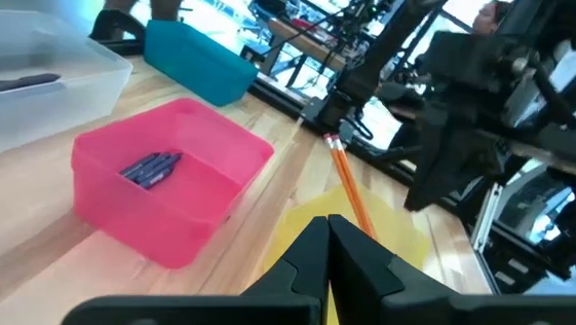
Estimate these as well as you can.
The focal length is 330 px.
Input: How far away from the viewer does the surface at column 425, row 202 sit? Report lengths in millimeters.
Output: 276 millimeters
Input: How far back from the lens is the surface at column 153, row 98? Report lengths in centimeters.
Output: 50.8 centimeters
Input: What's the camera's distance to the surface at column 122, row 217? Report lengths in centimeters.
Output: 26.5 centimeters
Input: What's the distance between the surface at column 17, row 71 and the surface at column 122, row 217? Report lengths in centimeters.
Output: 26.4 centimeters
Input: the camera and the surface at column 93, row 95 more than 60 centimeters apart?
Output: No
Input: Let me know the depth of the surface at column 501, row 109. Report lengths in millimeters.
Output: 241 millimeters
